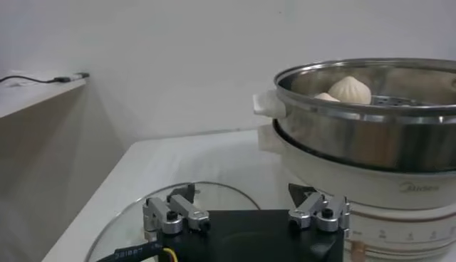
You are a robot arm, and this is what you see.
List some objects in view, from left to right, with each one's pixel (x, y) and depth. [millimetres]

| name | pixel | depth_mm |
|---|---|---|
| black cable | [63, 79] | 602 |
| white steamed bun | [324, 96] | 343 |
| white steamed bun | [349, 89] | 411 |
| white electric steamer pot | [390, 157] | 242 |
| stainless steel steamer basket | [409, 125] | 222 |

